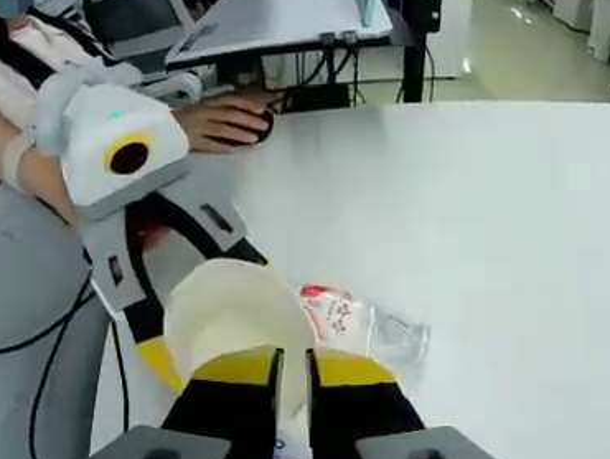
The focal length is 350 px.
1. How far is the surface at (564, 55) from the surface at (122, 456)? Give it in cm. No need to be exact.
My estimate is 347 cm.
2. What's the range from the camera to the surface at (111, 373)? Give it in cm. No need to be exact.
Somewhere near 27 cm.
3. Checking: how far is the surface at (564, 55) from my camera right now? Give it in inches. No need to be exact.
Looks like 84 in.
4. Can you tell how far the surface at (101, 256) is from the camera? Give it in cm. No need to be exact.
The surface at (101, 256) sits about 17 cm away.
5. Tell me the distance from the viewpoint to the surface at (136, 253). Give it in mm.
It's roughly 190 mm from the lens.
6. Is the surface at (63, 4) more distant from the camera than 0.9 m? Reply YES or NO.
YES
